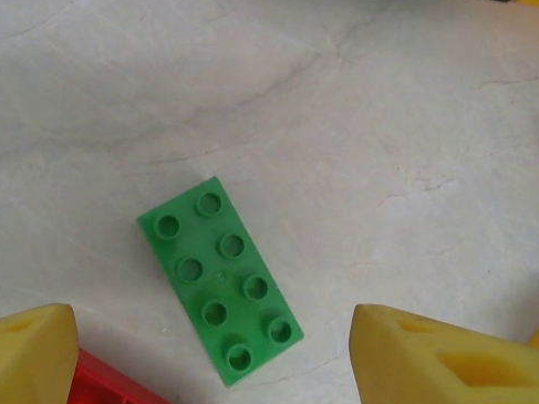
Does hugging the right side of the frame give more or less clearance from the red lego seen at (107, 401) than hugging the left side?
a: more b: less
a
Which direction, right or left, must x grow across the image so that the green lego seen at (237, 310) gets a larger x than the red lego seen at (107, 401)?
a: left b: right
b
